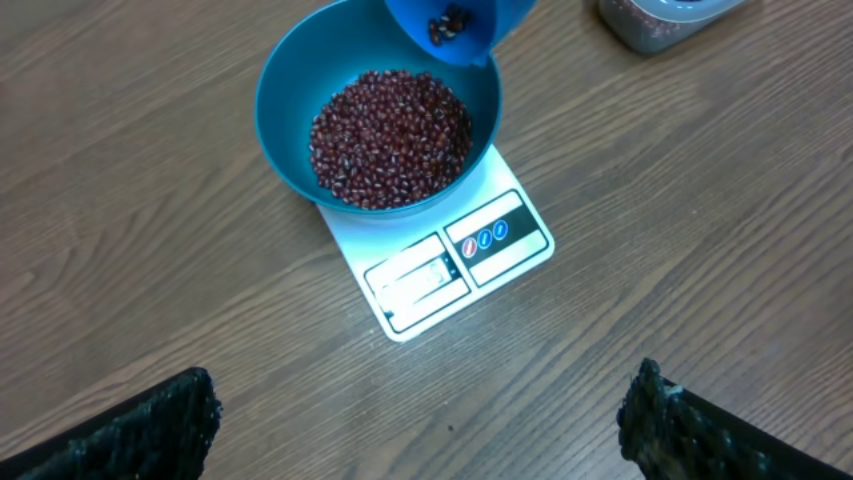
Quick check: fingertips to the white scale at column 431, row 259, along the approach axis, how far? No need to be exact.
9 in

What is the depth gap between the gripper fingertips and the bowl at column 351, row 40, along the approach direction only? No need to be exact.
12 in

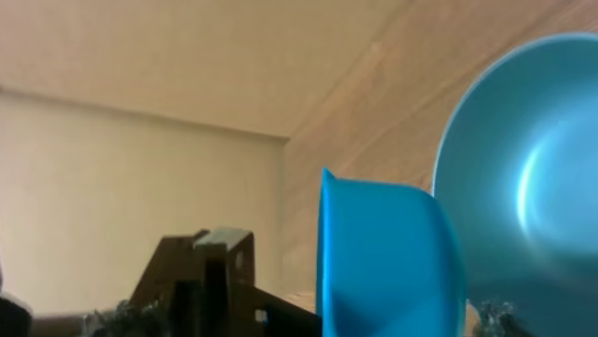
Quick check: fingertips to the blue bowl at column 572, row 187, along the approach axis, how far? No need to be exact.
7 in

